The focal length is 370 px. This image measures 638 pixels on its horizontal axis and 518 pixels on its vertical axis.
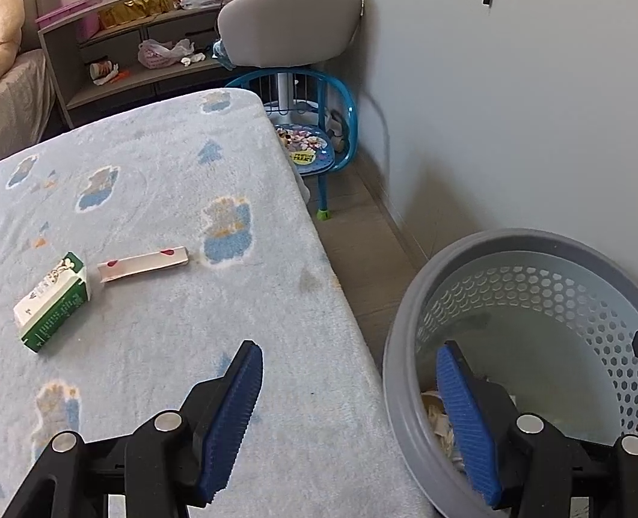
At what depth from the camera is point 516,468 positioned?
61 mm

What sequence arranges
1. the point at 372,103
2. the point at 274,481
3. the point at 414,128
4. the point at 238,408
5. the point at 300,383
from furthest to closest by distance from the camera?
1. the point at 372,103
2. the point at 414,128
3. the point at 300,383
4. the point at 274,481
5. the point at 238,408

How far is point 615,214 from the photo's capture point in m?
0.31

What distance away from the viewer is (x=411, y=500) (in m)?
0.18

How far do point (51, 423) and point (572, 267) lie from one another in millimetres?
460

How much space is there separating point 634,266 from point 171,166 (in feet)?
1.78

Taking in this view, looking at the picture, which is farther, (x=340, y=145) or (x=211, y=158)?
(x=340, y=145)

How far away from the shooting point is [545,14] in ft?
1.03

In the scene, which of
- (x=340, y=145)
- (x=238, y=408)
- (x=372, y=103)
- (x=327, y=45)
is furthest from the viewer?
(x=340, y=145)

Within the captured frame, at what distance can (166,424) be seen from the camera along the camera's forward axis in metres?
0.07

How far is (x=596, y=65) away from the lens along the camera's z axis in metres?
0.28

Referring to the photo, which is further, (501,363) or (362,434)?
(501,363)

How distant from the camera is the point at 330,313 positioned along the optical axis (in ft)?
0.88

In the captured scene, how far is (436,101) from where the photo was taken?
0.63 metres

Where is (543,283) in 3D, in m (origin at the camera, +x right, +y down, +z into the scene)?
(0.216, 0.023, 0.309)

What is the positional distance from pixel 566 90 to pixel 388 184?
62.8 cm

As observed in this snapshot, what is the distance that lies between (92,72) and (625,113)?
5.290ft

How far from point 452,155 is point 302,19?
0.49 metres

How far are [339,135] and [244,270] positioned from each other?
0.97 meters

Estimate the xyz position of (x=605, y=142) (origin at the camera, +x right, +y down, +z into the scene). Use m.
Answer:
(0.309, -0.131, 0.300)

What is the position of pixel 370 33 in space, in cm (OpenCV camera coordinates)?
(12.1, -57.5, 81.3)

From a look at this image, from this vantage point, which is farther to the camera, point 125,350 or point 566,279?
point 566,279

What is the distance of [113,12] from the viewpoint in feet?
3.89
